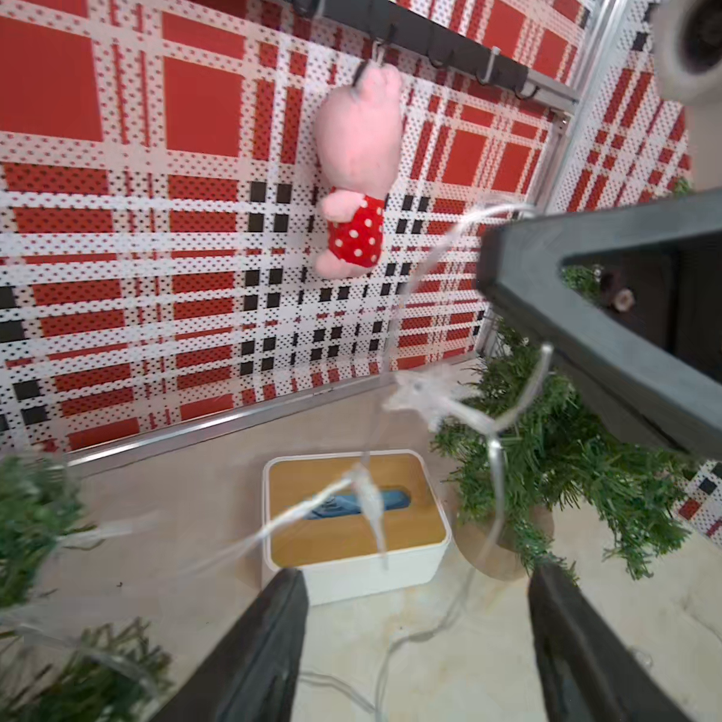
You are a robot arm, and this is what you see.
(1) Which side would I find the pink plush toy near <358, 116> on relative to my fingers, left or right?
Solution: That's left.
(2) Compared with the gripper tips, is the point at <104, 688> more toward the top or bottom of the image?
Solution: The point at <104, 688> is closer to the bottom edge than the gripper tips.
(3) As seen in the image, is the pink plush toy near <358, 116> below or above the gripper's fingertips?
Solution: The pink plush toy near <358, 116> appears above the gripper's fingertips in the image.
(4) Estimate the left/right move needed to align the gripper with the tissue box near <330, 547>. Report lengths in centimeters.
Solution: For the tissue box near <330, 547>: 7.6 centimeters to the left.
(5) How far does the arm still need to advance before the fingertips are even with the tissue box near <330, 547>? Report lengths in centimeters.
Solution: 19.3 centimeters or so.
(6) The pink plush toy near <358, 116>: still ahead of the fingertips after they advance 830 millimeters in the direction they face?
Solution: no
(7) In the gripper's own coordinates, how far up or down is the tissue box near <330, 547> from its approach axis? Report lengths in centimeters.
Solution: The TCP, moving up or down in gripper coordinates to center on the tissue box near <330, 547>, needs to go 22.3 centimeters down.
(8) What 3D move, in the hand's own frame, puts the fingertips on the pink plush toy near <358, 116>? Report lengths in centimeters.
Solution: The TCP reaches the pink plush toy near <358, 116> after a tool-frame translation of 5.2 centimeters to the left, 10.4 centimeters up and 37.0 centimeters forward.
